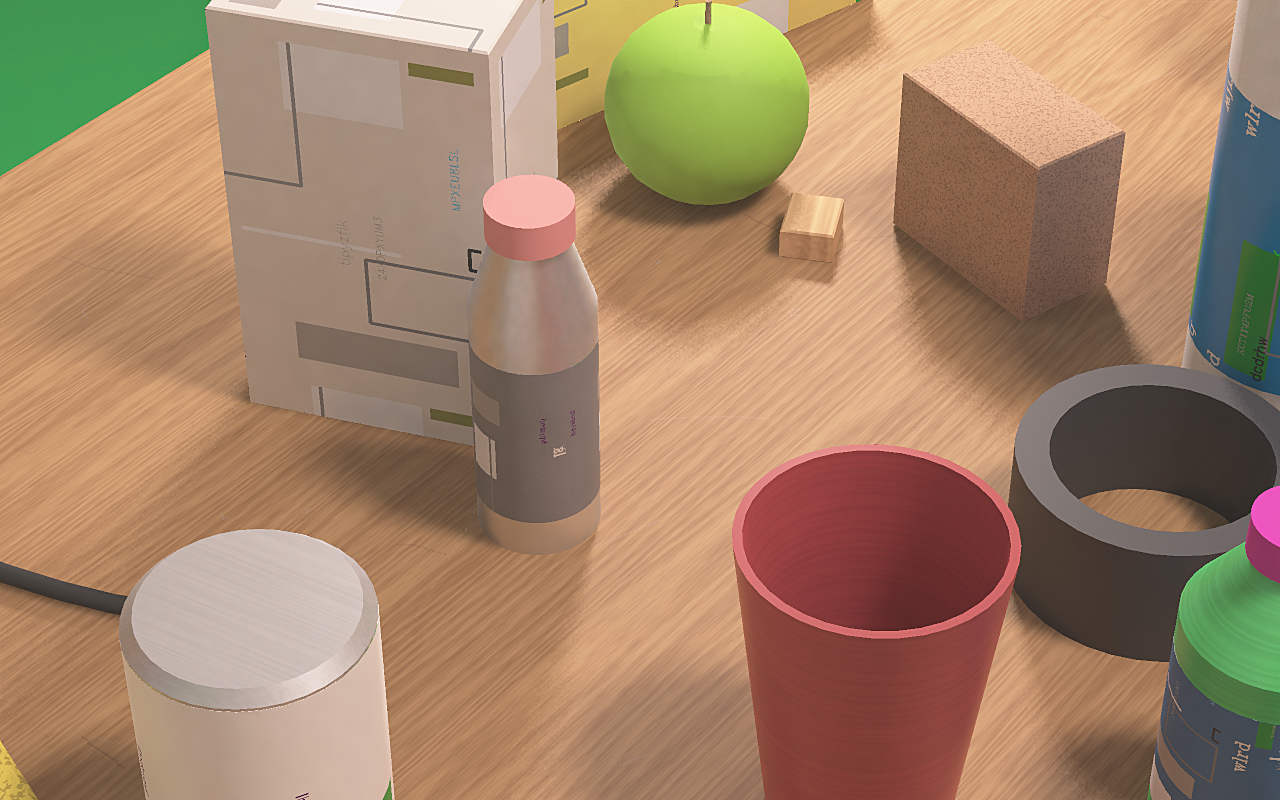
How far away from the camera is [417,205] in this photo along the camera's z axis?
0.971 m

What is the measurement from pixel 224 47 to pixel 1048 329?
0.338 meters

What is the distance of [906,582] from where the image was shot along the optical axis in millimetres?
884

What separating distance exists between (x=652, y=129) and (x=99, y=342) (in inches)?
8.99

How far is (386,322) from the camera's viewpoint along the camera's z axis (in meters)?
1.008

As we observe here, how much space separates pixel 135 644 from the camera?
2.624ft

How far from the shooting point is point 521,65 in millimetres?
961

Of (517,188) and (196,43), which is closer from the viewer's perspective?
(517,188)

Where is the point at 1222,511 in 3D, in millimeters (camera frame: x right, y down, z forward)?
(206, 39, 1003)

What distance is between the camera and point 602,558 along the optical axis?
0.988 m

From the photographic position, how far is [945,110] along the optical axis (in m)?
1.080

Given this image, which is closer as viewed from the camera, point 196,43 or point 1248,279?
point 1248,279

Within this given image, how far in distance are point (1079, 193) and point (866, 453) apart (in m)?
0.246

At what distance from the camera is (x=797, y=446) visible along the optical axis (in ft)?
3.393

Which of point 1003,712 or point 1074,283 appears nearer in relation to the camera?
point 1003,712

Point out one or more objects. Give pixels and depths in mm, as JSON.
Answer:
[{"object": "box", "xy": [372, 190], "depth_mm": 973}]

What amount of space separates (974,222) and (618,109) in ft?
0.483

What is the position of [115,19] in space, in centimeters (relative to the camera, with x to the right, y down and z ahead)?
(-48.1, -34.9, 260.4)
